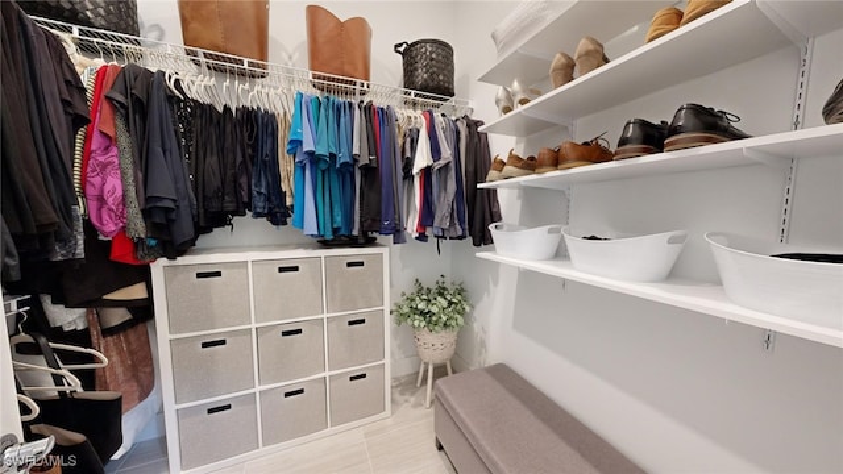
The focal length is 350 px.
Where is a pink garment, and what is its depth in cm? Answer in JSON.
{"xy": [104, 184], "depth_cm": 140.1}
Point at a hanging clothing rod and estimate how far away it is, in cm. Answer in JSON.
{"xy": [240, 63], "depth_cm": 181.3}
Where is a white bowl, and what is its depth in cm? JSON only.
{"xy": [626, 254], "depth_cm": 109.1}
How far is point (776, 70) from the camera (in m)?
1.005
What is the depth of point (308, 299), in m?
1.869
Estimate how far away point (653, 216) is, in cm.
126.9
